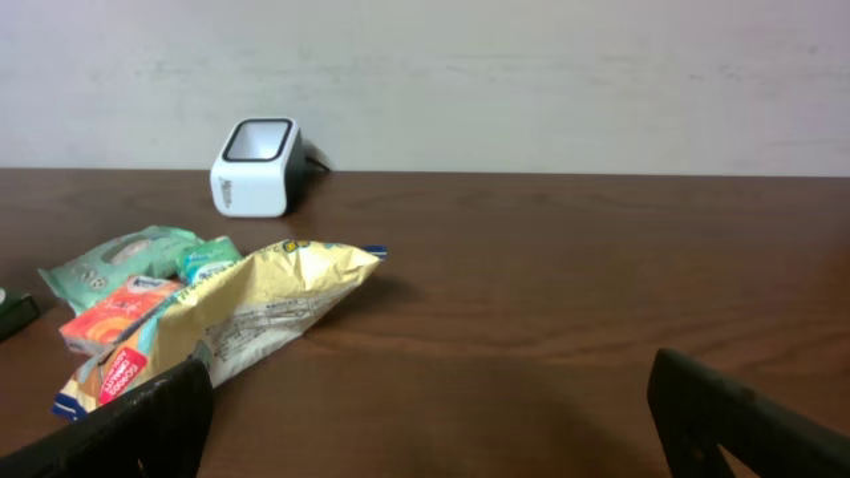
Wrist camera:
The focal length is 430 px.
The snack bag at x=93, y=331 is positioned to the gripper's left.
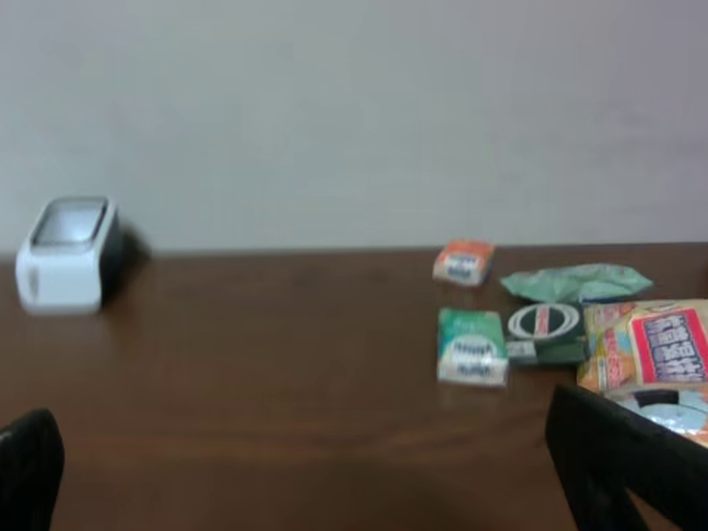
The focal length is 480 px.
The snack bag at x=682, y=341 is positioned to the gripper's right.
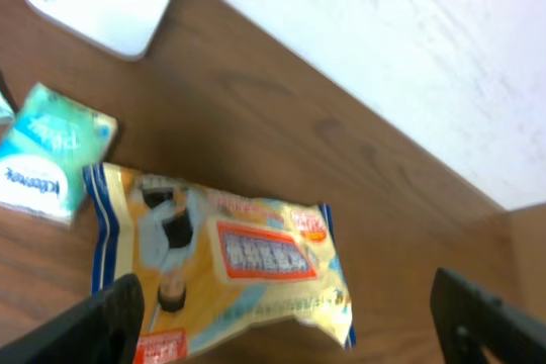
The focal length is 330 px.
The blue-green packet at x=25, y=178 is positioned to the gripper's left.
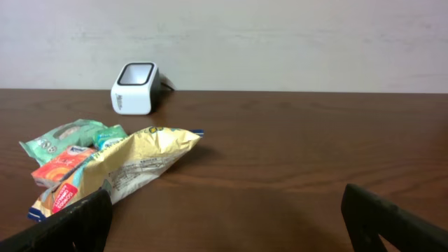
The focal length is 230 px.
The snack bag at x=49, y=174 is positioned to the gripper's left.
